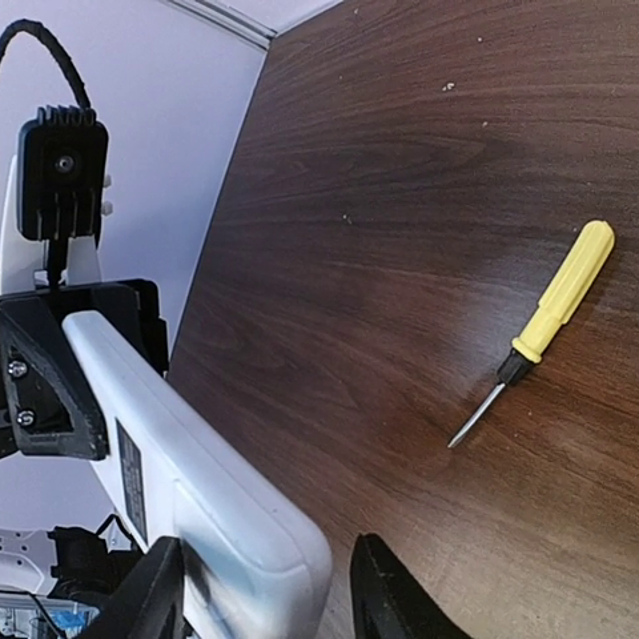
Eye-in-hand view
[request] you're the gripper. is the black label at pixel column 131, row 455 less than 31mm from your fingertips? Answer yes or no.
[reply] no
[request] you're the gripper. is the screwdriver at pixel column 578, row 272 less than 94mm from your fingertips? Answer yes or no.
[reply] no
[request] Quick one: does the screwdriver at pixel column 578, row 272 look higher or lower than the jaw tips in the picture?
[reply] higher
